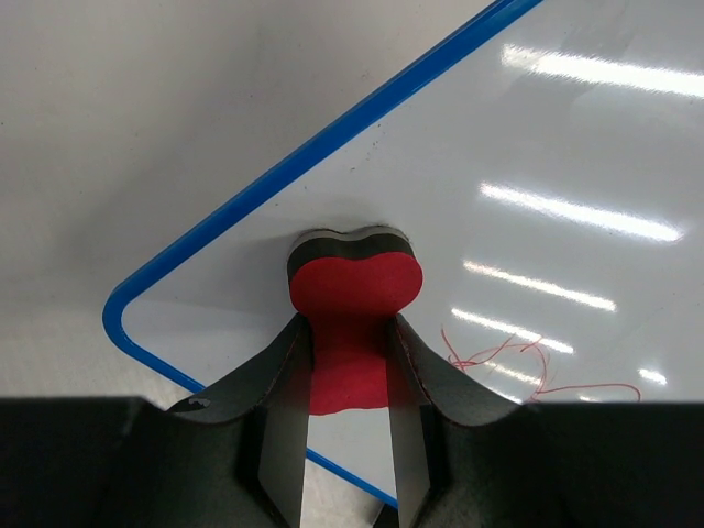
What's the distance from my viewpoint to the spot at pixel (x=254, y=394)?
around 0.079 m

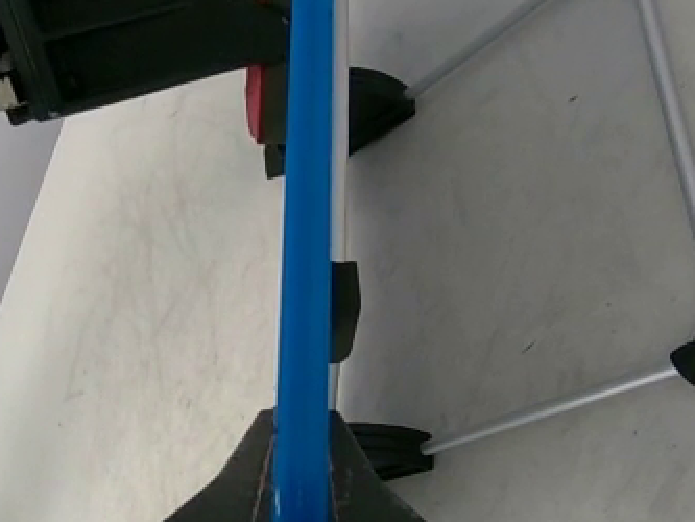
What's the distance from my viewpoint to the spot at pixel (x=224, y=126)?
around 0.483 m

